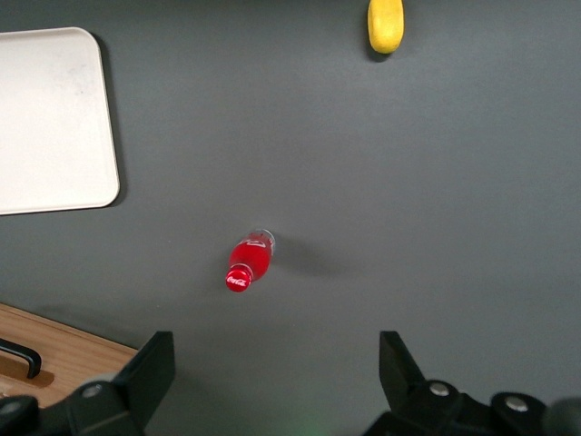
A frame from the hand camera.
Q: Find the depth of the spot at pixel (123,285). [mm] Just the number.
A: 586
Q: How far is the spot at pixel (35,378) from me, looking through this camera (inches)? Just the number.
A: 18.4
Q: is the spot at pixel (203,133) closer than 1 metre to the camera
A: yes
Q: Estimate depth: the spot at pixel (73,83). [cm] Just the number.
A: 54.0
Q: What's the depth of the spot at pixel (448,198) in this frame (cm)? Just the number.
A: 56.2
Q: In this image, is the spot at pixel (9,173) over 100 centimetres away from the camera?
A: no
